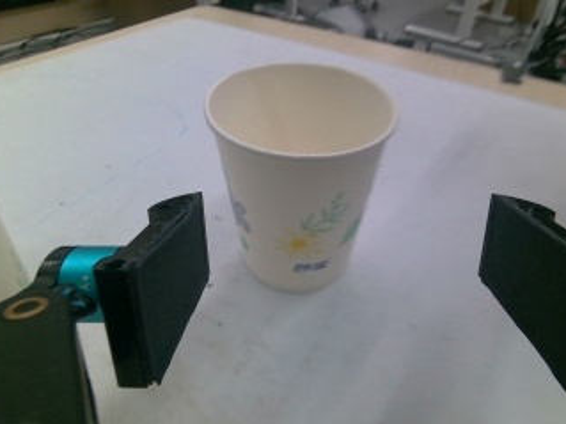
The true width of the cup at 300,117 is 5.7 cm.
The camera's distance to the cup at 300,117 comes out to 17.2 cm.
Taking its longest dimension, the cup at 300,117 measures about 9.4 cm.
